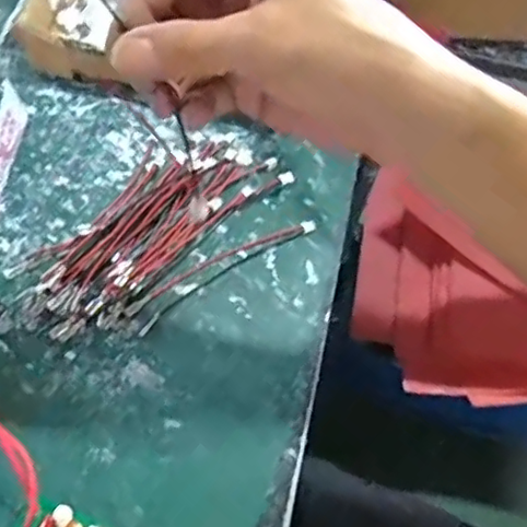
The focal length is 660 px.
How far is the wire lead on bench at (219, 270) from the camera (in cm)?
42.7
